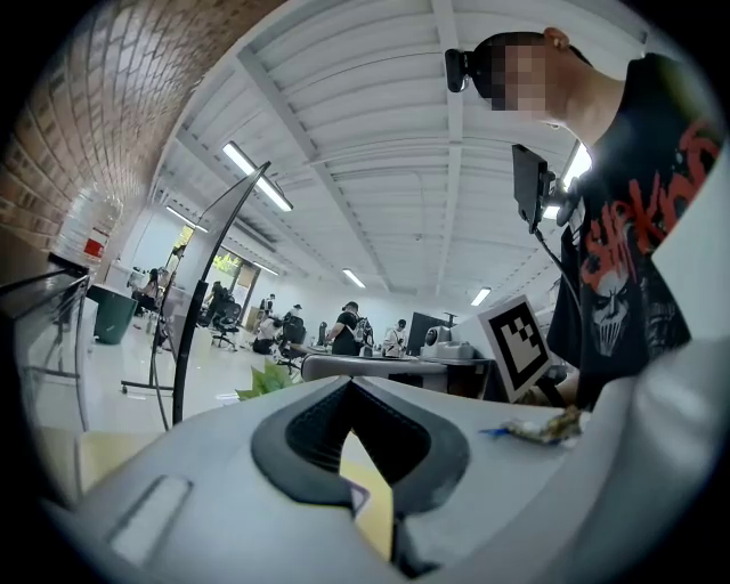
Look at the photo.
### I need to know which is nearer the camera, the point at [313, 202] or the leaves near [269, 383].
The leaves near [269, 383], by the look of it.

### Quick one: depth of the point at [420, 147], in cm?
Roughly 122.8 cm from the viewpoint.

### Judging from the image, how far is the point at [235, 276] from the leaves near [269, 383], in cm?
That's roughly 555.2 cm.

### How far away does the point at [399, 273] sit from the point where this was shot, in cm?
I'd say 433.0 cm.

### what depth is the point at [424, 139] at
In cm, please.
122.9 cm or so.

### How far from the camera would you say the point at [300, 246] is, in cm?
Roughly 407.5 cm from the viewpoint.

